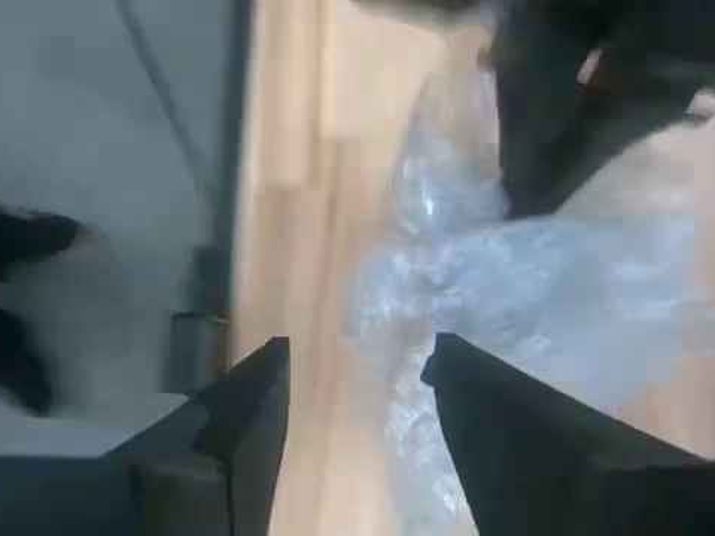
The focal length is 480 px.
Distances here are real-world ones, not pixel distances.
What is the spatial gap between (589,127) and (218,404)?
18.7cm

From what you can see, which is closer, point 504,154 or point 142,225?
point 504,154

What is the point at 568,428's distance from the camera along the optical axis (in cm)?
6.6

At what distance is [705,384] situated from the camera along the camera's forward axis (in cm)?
30.9

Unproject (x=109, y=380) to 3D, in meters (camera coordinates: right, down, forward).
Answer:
(-0.557, 0.253, 1.031)

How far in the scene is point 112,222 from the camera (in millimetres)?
1096

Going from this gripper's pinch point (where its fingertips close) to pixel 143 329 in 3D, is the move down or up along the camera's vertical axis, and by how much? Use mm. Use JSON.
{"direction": "down", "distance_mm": 122}

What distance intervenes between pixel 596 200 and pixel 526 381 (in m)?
0.284

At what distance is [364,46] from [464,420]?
32.5 cm

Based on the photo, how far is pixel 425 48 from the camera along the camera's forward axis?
0.353 meters

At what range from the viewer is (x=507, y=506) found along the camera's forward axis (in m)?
0.075

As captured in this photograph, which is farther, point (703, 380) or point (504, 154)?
point (703, 380)

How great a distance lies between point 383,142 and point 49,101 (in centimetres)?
117.7

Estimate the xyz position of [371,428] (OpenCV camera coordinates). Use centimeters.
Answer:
(0.8, 10.1, 30.5)

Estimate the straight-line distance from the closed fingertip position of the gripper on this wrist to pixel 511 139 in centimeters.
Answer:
13.9

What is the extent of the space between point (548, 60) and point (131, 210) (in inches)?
43.45

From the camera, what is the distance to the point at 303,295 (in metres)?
0.320

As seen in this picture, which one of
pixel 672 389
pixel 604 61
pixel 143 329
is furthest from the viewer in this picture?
pixel 143 329

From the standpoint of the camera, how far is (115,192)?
110.8 centimetres

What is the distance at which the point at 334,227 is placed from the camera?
0.329m

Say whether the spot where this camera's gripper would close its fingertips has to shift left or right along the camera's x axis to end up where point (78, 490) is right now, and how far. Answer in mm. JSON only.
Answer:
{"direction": "left", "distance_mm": 20}

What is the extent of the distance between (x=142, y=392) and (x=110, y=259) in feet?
1.039

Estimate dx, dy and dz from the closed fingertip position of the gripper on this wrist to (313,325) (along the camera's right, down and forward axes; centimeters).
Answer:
(-3.0, 1.9, 20.7)

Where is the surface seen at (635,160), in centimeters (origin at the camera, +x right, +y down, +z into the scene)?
(18.2, -7.1, 33.5)

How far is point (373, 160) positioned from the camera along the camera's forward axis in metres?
0.337

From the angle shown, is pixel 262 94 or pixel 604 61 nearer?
pixel 604 61

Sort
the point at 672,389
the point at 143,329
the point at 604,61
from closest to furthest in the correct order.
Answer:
1. the point at 604,61
2. the point at 672,389
3. the point at 143,329
